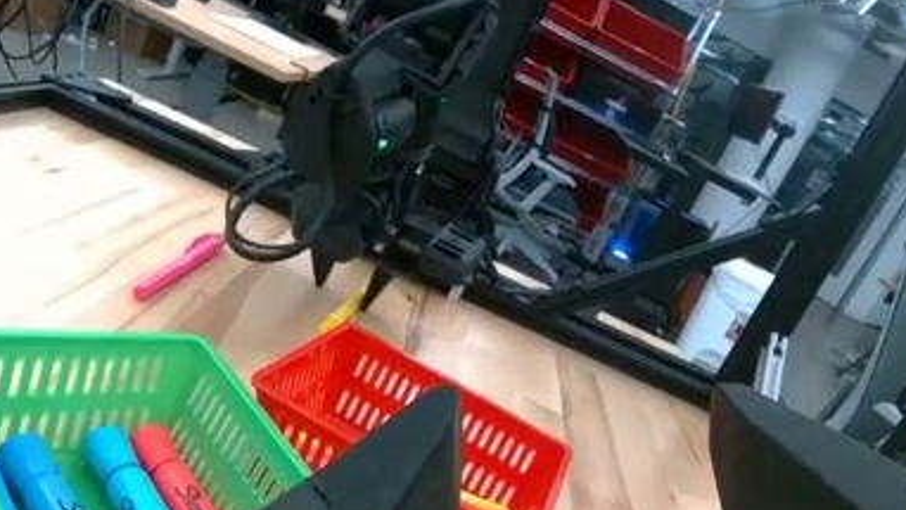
<question>What lateral correction lines the TCP up with the green basket at column 50, row 383? Answer in centimeters. Format: JSON Use signs: + is right.</question>
<answer>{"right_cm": -20.5}</answer>
<question>How far forward is the green basket at column 50, row 383, measured from the fingertips along where the gripper points? Answer in centimeters. Format: JSON</question>
<answer>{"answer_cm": 18.5}</answer>
